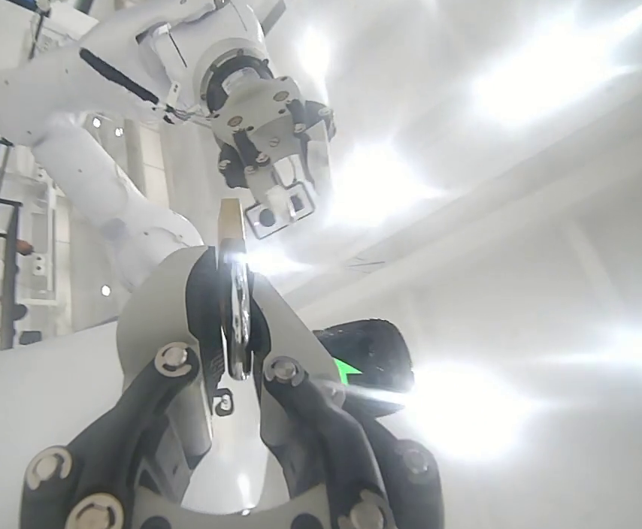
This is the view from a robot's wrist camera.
Comparing point [234, 394] and point [56, 410], the smaller distance from the camera belongs to point [56, 410].
Between point [91, 335] and point [101, 517], the one that comes first in depth is point [101, 517].
In terms of distance to the camera, between point [4, 41] and point [143, 399] the larger belongs to point [4, 41].
Point [398, 378] lies at roughly 0.57 metres from the camera.
